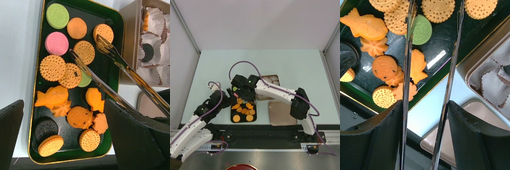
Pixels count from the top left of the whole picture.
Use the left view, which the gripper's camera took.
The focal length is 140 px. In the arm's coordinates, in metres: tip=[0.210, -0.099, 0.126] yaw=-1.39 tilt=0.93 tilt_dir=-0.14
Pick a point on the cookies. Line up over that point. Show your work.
Cookies: at (71, 76)
Spot straight below the gripper: (42, 95)
Gap right in the image ≈ 0.055 m
Gap up in the image ≈ 0.034 m
Image right, in the arm's axes = (cos(yaw), sin(yaw)) = (cos(-1.39), sin(-1.39)) = (0.180, -0.984)
Image up, in the arm's axes = (-sin(yaw), cos(yaw)) = (0.984, 0.180)
Move = gap right * image right + gap up * image up = 0.055 * (0.180, -0.984) + 0.034 * (0.984, 0.180) = (0.043, -0.048) m
Target = tip + move = (0.210, -0.099) + (0.043, -0.048) = (0.253, -0.147) m
Length of the move = sqrt(0.043^2 + (-0.048)^2) = 0.064 m
Already lined up (within 0.02 m)? 0.064 >= 0.02, so no
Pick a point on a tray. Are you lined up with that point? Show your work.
Tray: at (76, 97)
Spot straight below the gripper: (42, 95)
Gap right in the image ≈ 0.075 m
Gap up in the image ≈ -0.010 m
Image right, in the arm's axes = (cos(yaw), sin(yaw)) = (cos(-1.39), sin(-1.39)) = (0.180, -0.984)
Image up, in the arm's axes = (-sin(yaw), cos(yaw)) = (0.984, 0.180)
Move = gap right * image right + gap up * image up = 0.075 * (0.180, -0.984) + (-0.010) * (0.984, 0.180) = (0.004, -0.076) m
Target = tip + move = (0.210, -0.099) + (0.004, -0.076) = (0.214, -0.175) m
Length of the move = sqrt(0.004^2 + (-0.076)^2) = 0.076 m
Lined up (within 0.02 m)? 0.076 >= 0.02, so no
